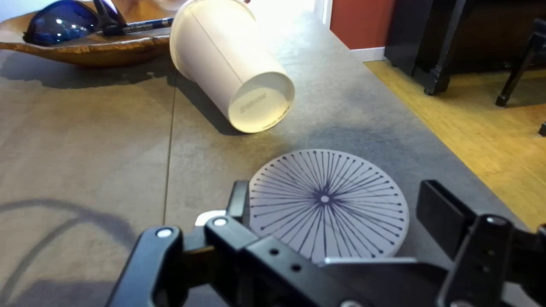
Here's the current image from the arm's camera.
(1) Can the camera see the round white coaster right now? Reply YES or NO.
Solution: YES
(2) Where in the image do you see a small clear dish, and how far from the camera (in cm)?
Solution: not in view
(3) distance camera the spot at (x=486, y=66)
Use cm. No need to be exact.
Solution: 191 centimetres
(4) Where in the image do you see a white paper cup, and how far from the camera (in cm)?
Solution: (x=227, y=59), 24 centimetres
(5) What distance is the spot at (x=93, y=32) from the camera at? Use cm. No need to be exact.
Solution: 37 centimetres
